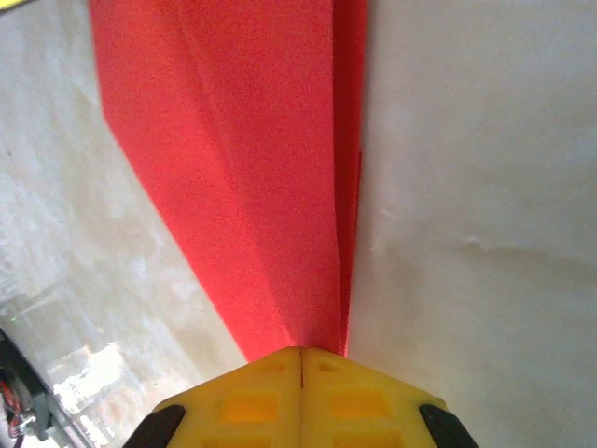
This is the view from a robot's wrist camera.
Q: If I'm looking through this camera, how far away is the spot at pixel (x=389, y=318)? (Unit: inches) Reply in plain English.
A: The estimated depth of the spot at pixel (x=389, y=318) from the camera is 3.2 inches.
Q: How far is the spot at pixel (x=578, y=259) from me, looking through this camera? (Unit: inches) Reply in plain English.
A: The spot at pixel (x=578, y=259) is at a depth of 2.3 inches.
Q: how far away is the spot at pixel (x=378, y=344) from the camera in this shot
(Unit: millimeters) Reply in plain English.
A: Along the camera's viewing axis, the spot at pixel (x=378, y=344) is 86 millimeters out.
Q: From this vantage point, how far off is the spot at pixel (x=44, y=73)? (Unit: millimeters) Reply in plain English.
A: The spot at pixel (x=44, y=73) has a depth from the camera of 149 millimeters.
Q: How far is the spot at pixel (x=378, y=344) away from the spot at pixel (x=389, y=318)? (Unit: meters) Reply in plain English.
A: The distance from the spot at pixel (x=378, y=344) to the spot at pixel (x=389, y=318) is 0.008 meters.
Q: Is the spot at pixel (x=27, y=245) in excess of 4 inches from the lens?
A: yep
